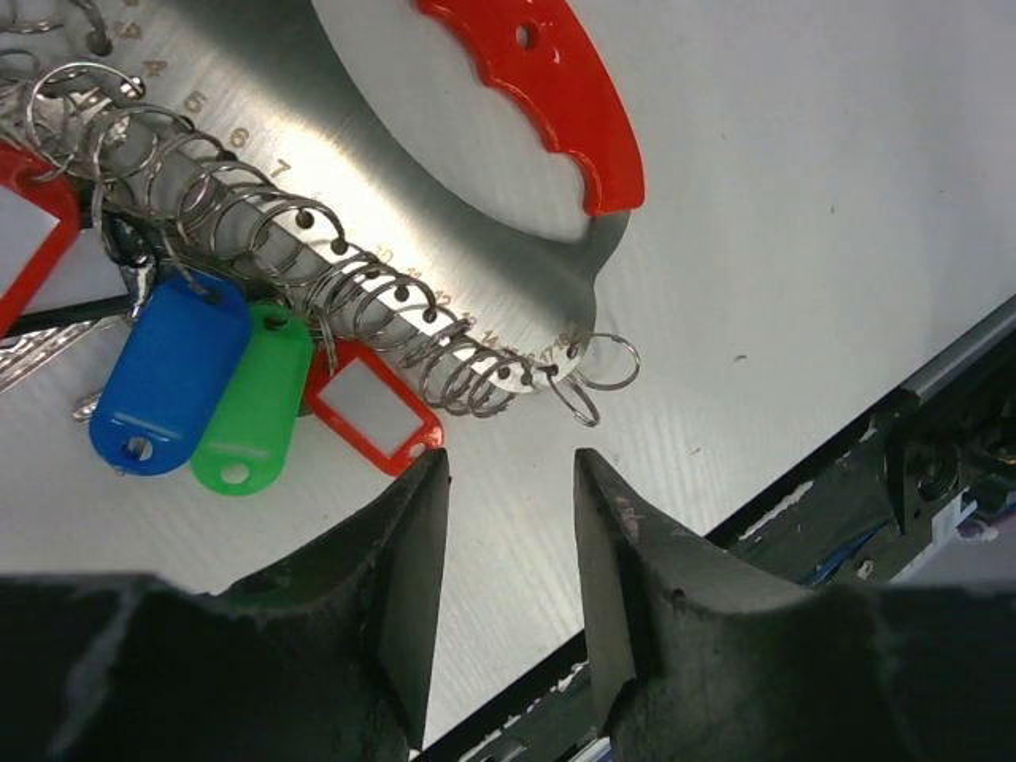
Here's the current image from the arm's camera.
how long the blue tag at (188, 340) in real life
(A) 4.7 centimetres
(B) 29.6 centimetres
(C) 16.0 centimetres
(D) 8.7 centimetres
A
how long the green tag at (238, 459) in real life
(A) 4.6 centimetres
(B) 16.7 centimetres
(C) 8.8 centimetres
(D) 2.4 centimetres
A
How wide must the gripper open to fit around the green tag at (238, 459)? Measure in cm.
1.7 centimetres
